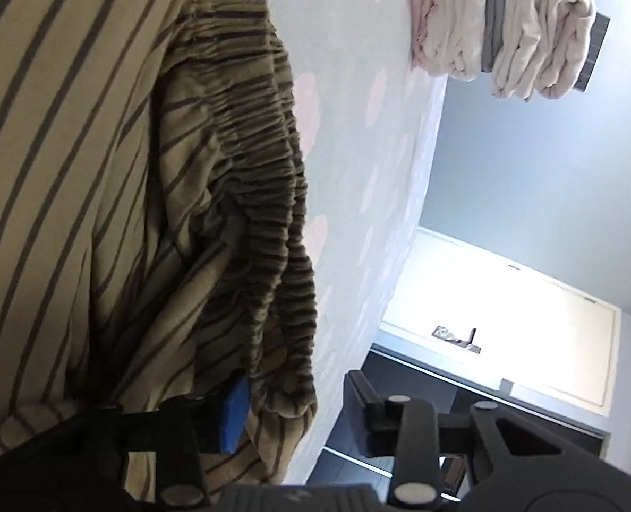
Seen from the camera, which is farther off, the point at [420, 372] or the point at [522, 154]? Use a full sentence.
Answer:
Measured from the camera, the farther of the point at [420, 372] and the point at [522, 154] is the point at [420, 372].
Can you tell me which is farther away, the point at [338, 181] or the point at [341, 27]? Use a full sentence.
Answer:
Comparing how far the point at [338, 181] and the point at [341, 27] are from the camera, the farther is the point at [338, 181].
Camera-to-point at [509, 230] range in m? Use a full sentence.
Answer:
The point at [509, 230] lies at roughly 2.45 metres from the camera.
